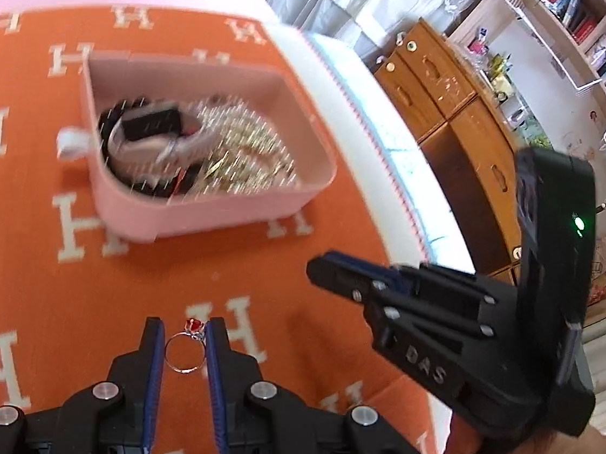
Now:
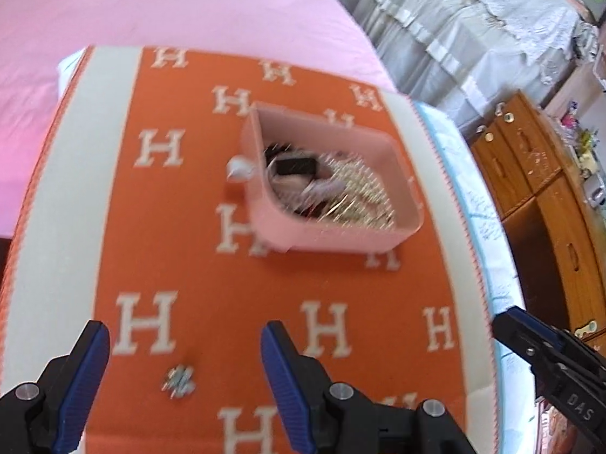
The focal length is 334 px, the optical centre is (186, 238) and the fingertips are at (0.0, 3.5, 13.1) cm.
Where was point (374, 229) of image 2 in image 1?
[271, 188]
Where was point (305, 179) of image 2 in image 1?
[168, 139]
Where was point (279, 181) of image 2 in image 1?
[131, 148]
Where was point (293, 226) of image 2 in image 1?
[151, 207]
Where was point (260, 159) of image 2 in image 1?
[94, 125]
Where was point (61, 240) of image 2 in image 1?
out of view
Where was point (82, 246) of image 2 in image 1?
out of view
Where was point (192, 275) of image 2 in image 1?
[34, 300]
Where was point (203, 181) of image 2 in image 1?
[34, 169]
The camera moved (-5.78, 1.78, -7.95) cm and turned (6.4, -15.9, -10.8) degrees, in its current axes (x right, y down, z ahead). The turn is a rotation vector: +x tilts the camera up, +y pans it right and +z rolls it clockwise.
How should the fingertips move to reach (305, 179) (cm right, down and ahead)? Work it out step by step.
Same point in image 1: (168, 139)
Lens distortion: too large to triangulate
Depth by eye ≈ 34.3 cm
Right of the camera ≈ 12.9 cm
Down from the camera ≈ -6.4 cm
From the fingertips = (right, down, depth) - fingertips = (12.9, -6.4, 34.3) - (0.0, 3.5, 13.1) = (12.9, -9.9, 21.2) cm
Would the fingertips close on that exact spot? no
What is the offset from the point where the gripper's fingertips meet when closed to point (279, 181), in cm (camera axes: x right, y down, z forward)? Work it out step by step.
Same point in image 1: (131, 148)
Lens distortion: too large to triangulate
Depth by eye ≈ 34.1 cm
Right of the camera ≈ 9.8 cm
Down from the camera ≈ -6.0 cm
From the fingertips = (right, down, depth) - fingertips = (9.8, -6.0, 34.1) - (0.0, 3.5, 13.1) = (9.8, -9.5, 21.0) cm
Would the fingertips close on that exact spot? no
